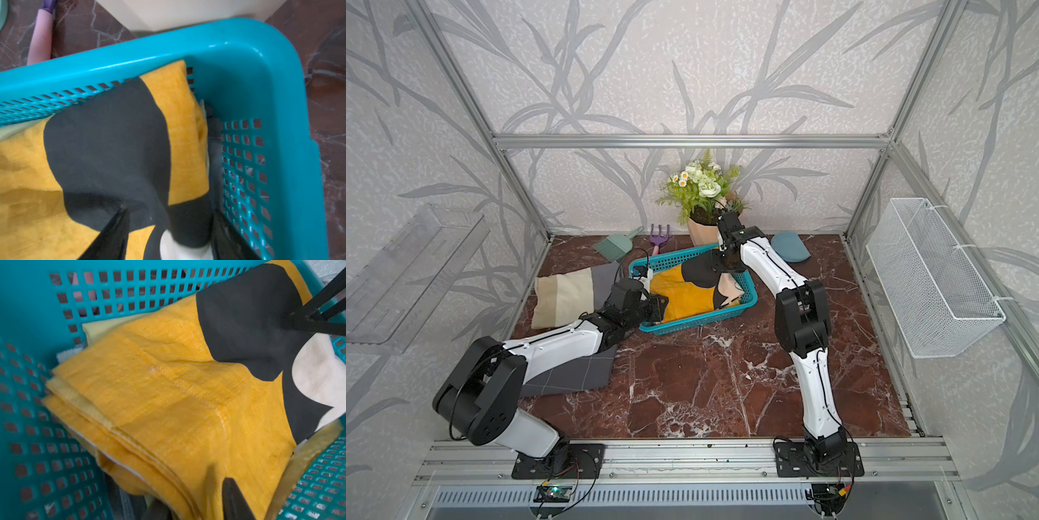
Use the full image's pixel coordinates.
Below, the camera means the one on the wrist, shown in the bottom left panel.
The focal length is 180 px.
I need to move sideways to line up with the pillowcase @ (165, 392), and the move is 2.3 centimetres left.
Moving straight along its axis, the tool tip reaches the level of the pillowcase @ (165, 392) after 4.6 centimetres.
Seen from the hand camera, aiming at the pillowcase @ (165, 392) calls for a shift up.
